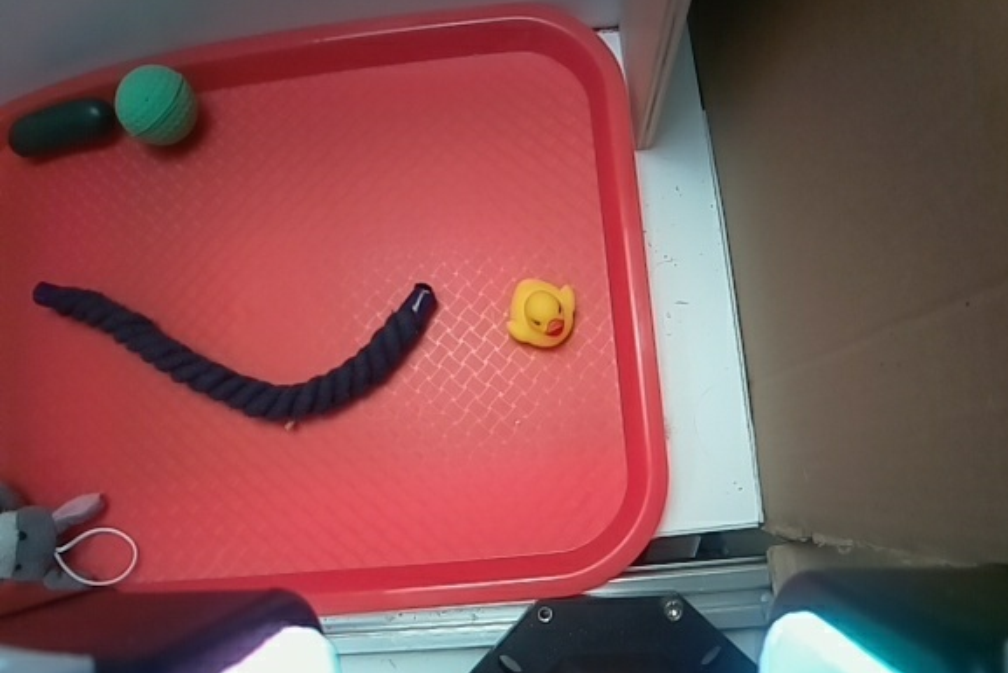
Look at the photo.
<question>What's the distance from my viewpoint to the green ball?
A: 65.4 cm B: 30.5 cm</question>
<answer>B</answer>
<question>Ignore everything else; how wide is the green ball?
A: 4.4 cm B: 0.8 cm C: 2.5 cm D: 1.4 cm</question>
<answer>A</answer>
